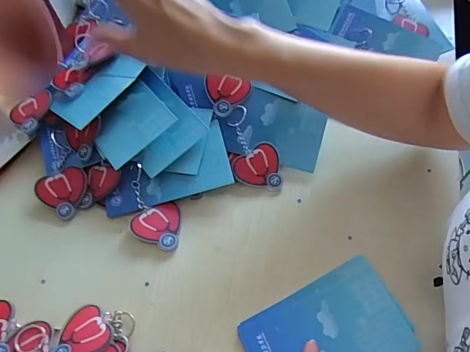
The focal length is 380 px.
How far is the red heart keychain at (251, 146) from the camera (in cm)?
41.1
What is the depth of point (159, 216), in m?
0.378
